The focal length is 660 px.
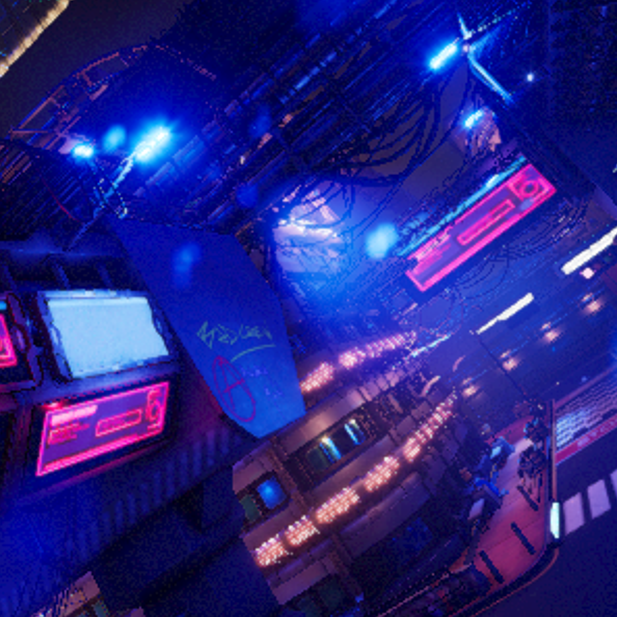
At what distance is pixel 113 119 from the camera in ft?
71.2

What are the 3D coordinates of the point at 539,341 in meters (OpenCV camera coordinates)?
(22.91, 2.53, 72.88)

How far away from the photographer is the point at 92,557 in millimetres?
16588

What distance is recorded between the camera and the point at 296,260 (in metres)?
37.1

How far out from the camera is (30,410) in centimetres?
1025

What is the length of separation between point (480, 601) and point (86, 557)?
13.7 metres

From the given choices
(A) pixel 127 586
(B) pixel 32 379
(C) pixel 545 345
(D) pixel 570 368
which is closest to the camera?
(B) pixel 32 379

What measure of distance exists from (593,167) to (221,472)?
22162 mm

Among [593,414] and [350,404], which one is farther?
[593,414]

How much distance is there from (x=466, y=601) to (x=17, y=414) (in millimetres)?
19335

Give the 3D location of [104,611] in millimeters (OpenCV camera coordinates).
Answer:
(-10163, 14340, 34728)

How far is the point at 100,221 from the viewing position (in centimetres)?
1543

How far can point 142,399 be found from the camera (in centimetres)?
1348

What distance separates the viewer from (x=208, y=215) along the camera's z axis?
83.4 feet

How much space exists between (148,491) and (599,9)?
17.0 m

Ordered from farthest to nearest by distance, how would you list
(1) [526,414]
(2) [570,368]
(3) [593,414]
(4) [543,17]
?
(2) [570,368]
(1) [526,414]
(3) [593,414]
(4) [543,17]

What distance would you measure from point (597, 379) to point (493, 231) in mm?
12251

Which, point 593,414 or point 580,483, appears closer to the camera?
point 580,483

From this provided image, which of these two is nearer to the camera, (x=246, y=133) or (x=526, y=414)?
(x=246, y=133)

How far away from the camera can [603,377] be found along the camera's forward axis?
50.5 meters

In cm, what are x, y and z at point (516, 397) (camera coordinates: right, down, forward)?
(1987, 790, 7131)

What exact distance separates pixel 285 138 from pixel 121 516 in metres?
14.1

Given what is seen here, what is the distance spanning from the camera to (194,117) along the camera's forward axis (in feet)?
78.3
